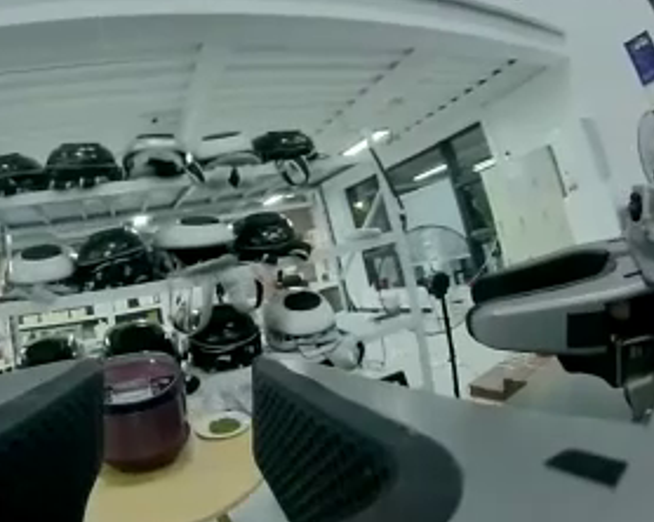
the surface at (62, 208) to the rice cooker at (147, 410) dist (feet): 3.9
distance the surface at (201, 391) to the surface at (137, 330) (feet): 1.2
distance from camera to the rice cooker at (147, 410) (feet): 2.2
the surface at (203, 97) to the surface at (139, 24) dist (feet): 3.8
front-most of the surface at (137, 330), the surface at (74, 280): surface at (74, 280)
proximity winner the surface at (203, 97) vs the surface at (201, 391): surface at (201, 391)
